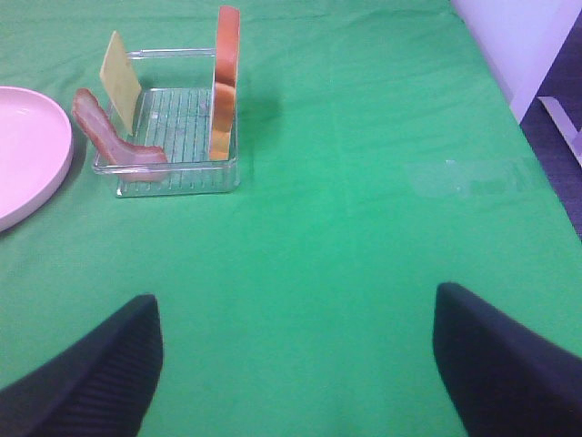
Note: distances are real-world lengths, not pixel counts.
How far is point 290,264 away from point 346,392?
11.7 centimetres

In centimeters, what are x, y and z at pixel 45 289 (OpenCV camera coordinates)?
(-20.6, 7.4, 38.6)

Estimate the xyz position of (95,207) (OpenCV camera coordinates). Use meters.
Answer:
(-0.190, 0.005, 0.443)

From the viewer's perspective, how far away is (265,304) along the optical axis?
1.250 feet

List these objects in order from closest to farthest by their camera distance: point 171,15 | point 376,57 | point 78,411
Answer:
point 78,411, point 376,57, point 171,15

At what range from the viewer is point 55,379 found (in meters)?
0.078

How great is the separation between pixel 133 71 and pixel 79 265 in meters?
0.251

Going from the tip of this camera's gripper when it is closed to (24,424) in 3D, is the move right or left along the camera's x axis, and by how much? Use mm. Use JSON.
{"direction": "left", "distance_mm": 38}

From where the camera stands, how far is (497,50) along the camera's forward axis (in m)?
0.651

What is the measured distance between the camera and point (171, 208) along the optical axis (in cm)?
44.4

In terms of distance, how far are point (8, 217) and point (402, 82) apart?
0.459 meters

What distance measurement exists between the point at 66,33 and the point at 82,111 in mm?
301

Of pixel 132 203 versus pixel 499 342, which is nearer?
pixel 499 342

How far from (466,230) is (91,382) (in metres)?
0.407

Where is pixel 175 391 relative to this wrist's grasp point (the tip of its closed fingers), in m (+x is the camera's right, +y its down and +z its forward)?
(-0.085, 0.108, 0.216)

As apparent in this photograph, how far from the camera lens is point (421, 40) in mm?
641

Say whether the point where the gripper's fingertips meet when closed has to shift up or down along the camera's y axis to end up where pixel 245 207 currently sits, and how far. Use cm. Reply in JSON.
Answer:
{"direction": "up", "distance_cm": 2.7}

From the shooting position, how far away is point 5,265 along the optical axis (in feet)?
1.314

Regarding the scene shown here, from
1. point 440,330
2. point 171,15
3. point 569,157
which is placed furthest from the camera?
point 569,157

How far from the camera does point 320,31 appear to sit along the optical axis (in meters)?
0.650

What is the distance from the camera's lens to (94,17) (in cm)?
65.9

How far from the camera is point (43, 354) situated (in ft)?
1.155

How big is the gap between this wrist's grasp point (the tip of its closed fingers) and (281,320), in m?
0.260

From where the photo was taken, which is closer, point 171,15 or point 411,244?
point 411,244

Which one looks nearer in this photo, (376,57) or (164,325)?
(164,325)

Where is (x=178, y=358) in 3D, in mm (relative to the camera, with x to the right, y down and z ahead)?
(-86, 120, 352)

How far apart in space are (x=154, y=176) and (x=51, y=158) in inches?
4.80
